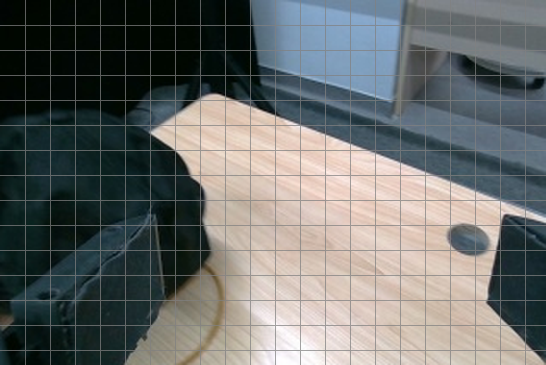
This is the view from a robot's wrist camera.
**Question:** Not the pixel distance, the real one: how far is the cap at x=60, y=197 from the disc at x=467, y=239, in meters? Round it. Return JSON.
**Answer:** {"answer_m": 0.43}

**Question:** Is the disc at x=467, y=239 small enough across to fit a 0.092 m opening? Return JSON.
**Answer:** {"answer": true}

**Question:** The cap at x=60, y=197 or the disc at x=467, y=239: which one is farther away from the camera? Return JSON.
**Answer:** {"answer": "disc"}

